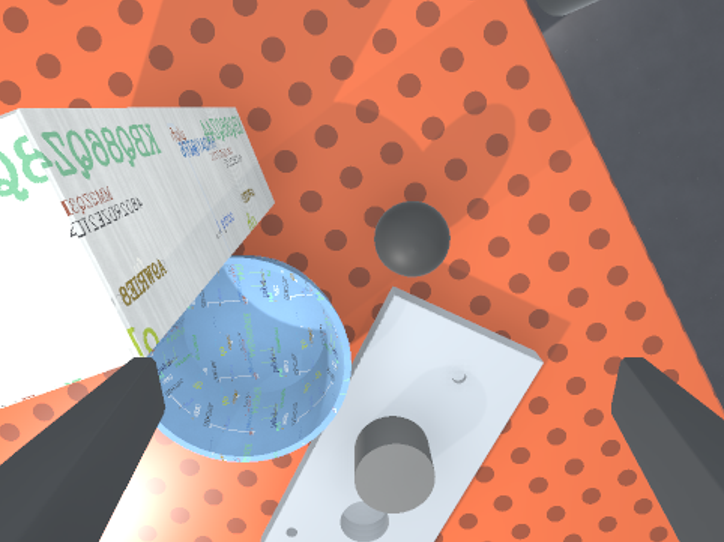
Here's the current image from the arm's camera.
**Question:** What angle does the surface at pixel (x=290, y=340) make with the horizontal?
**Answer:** around 0 degrees

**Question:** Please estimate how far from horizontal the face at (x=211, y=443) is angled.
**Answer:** around 77 degrees

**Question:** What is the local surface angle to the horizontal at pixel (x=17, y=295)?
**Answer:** around 0 degrees

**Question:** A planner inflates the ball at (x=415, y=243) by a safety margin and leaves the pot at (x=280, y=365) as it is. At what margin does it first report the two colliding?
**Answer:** around 1.4 inches

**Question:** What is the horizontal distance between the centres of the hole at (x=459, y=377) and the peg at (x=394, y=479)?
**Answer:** around 2.5 inches

